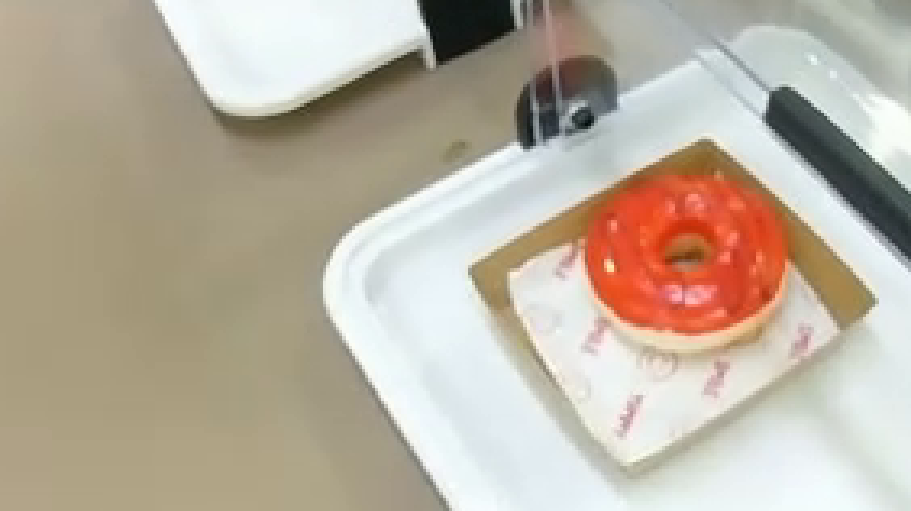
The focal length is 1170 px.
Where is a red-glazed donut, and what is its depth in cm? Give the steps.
Pixel: (680, 247)
Edge pixels: (586, 263), (786, 263)
Apparent size = 786 − 586 = 200 px
Physical size ≈ 9.1 cm
Depth = focal length × physical size / apparent size = 1170 × 9.1 / 200 = 53.2 cm
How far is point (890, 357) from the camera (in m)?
0.526
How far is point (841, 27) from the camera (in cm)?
39.6
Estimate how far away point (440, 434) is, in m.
0.498
